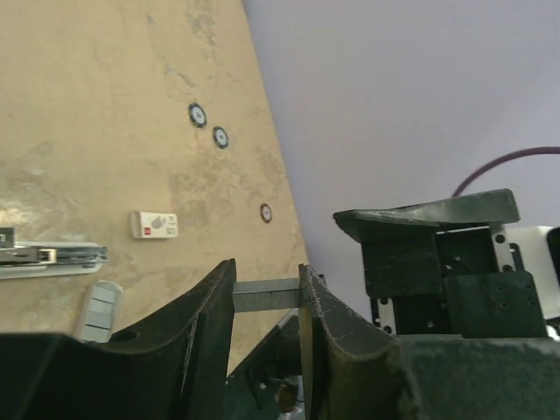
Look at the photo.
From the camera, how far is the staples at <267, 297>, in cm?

Somewhere near 14.5 centimeters.

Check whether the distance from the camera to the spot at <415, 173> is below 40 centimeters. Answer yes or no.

no

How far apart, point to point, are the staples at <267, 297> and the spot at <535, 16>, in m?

Around 0.756 meters, point to point.

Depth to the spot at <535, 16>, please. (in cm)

60.6 centimeters.

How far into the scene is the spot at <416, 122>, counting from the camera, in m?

Roughly 0.713 meters from the viewpoint.

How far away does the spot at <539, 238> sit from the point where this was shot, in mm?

Somewhere near 220 millimeters.

